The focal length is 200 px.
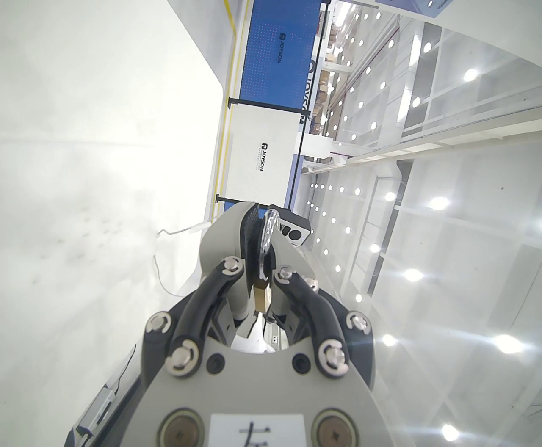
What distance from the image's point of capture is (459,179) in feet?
12.313

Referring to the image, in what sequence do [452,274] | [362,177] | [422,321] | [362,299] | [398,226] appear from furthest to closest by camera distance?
[362,177], [362,299], [398,226], [422,321], [452,274]

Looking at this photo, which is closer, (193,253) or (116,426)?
(193,253)

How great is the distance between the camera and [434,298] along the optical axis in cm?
385.3

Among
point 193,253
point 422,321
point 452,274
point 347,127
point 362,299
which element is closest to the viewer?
point 193,253

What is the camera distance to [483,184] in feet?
11.073

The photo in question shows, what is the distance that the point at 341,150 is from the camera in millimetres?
6296

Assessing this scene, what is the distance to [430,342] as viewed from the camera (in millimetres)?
3770

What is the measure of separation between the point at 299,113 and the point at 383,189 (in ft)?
12.487

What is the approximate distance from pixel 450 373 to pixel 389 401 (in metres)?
1.742

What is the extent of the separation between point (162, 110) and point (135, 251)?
234mm

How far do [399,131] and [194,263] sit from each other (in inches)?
247.85

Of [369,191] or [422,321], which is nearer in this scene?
[422,321]

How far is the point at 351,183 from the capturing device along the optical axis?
648.2cm

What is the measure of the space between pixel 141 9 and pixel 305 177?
8124 mm

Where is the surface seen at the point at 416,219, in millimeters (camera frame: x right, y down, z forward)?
(3437, -93, 4405)

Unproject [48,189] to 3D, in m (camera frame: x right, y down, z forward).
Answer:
(-0.196, -0.032, 0.172)

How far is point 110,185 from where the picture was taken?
0.247 m

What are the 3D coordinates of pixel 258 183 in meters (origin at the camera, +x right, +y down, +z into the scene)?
(-0.072, -0.636, 3.212)

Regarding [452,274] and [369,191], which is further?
[369,191]

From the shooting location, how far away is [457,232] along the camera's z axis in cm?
365.0

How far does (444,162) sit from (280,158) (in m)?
3.716

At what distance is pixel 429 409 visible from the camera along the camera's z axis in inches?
139.81
